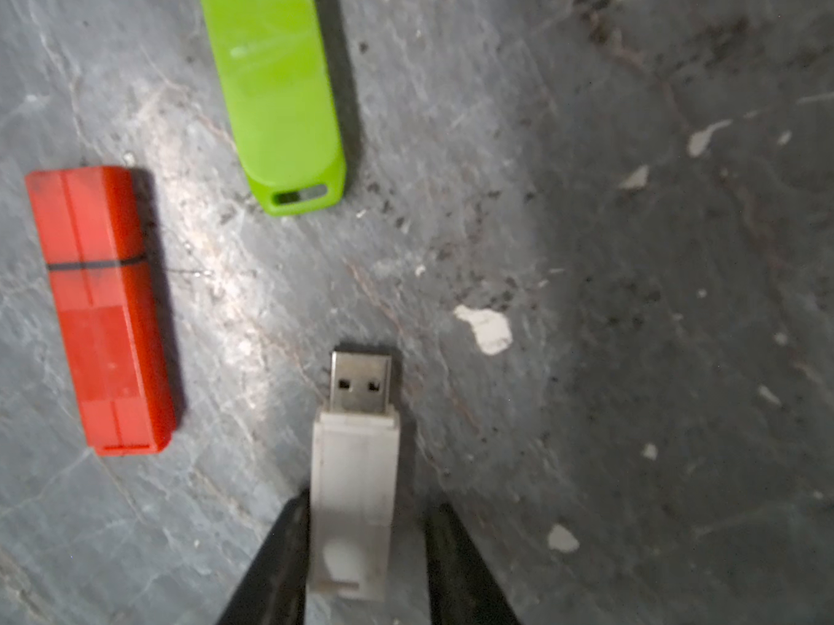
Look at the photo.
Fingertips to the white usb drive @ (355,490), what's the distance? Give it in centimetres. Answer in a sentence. The distance from the fingertips to the white usb drive @ (355,490) is 1.4 cm.
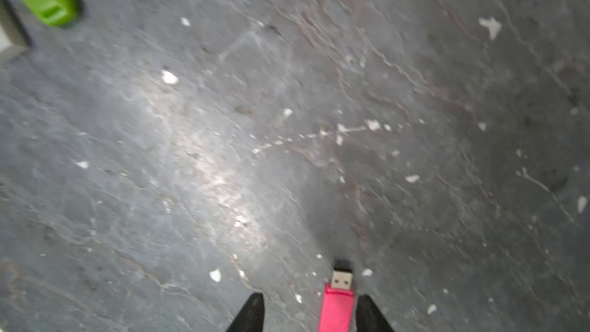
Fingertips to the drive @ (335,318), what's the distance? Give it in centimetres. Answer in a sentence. The distance from the fingertips to the drive @ (335,318) is 6.4 cm.
